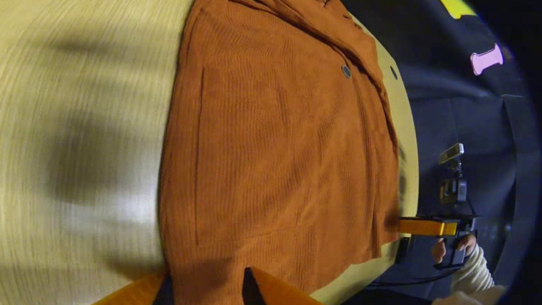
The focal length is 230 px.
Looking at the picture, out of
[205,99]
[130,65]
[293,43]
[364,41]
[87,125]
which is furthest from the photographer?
[364,41]

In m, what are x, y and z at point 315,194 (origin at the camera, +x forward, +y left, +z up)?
(0.221, -0.046, -0.046)

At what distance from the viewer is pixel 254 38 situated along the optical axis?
0.207 meters

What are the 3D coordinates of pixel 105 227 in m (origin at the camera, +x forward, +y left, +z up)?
(0.099, 0.095, -0.048)

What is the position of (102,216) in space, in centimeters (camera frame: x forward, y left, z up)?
(9.9, 9.6, -4.0)

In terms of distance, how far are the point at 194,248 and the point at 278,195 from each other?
8.4cm

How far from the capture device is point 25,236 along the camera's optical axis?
0.196ft

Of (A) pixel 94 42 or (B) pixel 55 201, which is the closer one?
(B) pixel 55 201

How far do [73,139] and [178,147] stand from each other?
69 millimetres

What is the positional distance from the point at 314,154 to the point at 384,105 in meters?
0.278

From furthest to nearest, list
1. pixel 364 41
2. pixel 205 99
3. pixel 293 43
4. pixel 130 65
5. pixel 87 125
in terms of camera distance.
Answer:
1. pixel 364 41
2. pixel 293 43
3. pixel 205 99
4. pixel 130 65
5. pixel 87 125

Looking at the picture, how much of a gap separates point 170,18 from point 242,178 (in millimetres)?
167

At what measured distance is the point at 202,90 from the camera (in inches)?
6.27

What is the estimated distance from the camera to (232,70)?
0.181 m

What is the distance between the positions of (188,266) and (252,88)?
16.9cm

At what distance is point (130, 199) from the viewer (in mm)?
114

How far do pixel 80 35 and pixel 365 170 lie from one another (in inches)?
13.68

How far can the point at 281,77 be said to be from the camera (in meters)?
0.222

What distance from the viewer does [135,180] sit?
0.389ft

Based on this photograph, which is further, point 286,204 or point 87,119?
point 286,204

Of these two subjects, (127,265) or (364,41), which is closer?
(127,265)

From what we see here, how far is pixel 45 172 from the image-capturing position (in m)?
0.079

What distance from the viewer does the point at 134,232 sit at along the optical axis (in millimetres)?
111
